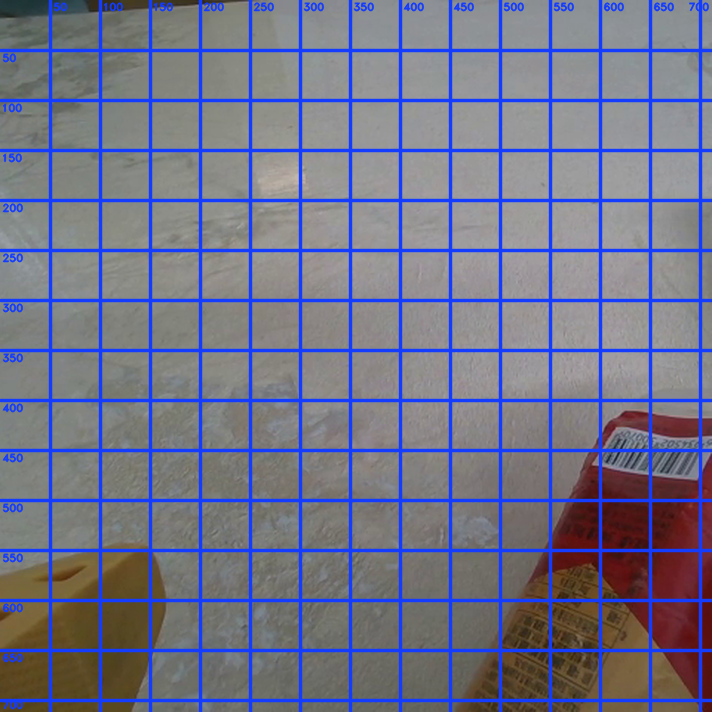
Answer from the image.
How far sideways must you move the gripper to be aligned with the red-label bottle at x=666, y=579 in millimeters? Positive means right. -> 36
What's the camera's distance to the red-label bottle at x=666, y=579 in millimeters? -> 93
